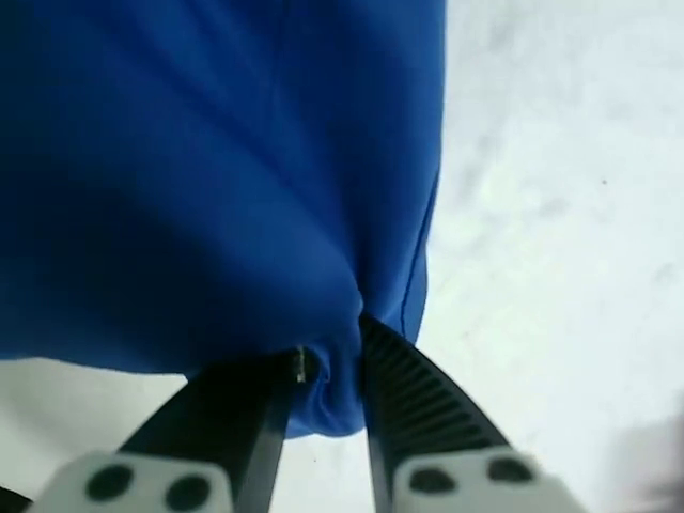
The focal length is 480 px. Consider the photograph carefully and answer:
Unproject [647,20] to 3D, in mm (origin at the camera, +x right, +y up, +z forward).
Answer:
(70, 56, 114)

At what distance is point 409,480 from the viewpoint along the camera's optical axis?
7.4 cm

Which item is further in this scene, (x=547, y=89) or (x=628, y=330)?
(x=628, y=330)

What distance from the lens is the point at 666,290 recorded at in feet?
0.505

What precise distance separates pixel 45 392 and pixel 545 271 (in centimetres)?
21.0

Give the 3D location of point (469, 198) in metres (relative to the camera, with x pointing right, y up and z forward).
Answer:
(0.035, 0.017, 0.143)

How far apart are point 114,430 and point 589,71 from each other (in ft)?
0.758

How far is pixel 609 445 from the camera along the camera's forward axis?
0.195m

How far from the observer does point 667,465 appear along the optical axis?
198 millimetres

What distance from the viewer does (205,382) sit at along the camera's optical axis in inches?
4.03

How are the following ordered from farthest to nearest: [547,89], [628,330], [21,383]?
[21,383] → [628,330] → [547,89]

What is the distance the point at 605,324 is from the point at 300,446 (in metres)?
0.134

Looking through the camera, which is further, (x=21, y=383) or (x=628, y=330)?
(x=21, y=383)

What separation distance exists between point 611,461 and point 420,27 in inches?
7.38

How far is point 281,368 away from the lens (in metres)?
0.111

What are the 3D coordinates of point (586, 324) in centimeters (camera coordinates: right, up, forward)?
(7.9, -2.3, 16.4)

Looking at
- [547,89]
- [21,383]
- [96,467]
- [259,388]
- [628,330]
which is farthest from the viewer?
[21,383]

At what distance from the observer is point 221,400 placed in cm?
9.7

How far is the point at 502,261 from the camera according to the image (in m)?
0.154

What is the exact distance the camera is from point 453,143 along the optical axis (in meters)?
0.134

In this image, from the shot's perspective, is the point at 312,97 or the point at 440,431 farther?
the point at 312,97

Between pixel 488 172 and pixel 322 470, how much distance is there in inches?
6.23

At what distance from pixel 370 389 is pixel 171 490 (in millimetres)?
45
